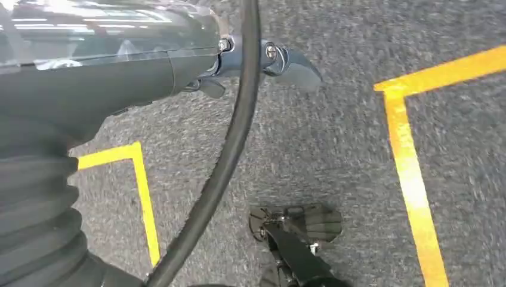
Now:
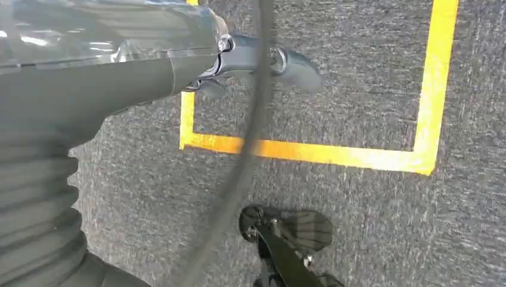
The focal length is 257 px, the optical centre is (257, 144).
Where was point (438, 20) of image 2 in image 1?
out of view
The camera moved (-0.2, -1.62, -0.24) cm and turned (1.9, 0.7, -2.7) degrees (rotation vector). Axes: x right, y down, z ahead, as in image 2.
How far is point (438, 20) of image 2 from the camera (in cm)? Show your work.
In image 1: out of view, so can't triangulate
Depth by eye ≈ 42.5 cm
